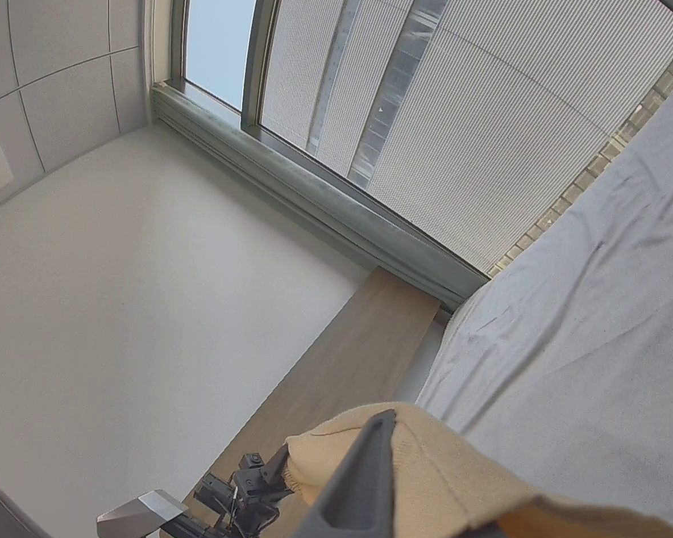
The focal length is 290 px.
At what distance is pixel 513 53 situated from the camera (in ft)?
2.465

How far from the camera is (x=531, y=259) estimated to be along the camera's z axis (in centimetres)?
86.7

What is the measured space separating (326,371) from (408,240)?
0.687 m

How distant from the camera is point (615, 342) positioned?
315 mm

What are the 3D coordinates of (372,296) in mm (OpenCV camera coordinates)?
(169, 133, 1426)

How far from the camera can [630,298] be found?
325 millimetres

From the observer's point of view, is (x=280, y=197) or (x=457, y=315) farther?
(x=280, y=197)

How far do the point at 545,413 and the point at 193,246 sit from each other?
1.604 metres

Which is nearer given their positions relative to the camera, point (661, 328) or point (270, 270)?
point (661, 328)

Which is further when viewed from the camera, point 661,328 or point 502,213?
point 502,213

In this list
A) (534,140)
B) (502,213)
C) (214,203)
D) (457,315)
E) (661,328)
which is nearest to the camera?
(661,328)

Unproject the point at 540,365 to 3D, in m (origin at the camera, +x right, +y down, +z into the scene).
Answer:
(0.396, 0.198, 0.479)

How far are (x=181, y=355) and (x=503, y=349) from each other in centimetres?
120.1

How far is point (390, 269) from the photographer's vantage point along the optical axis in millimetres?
1475

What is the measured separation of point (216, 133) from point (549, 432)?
6.399ft

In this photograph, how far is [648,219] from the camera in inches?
13.92

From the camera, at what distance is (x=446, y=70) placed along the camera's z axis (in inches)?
36.85

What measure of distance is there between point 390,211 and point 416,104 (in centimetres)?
55.7

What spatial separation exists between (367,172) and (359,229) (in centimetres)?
30.4

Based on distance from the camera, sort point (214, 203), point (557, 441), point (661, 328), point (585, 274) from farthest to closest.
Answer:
point (214, 203) → point (585, 274) → point (557, 441) → point (661, 328)

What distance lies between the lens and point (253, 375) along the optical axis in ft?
3.851

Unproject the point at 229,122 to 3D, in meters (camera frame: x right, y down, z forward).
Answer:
(-0.659, -0.848, 1.623)

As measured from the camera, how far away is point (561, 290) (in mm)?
563
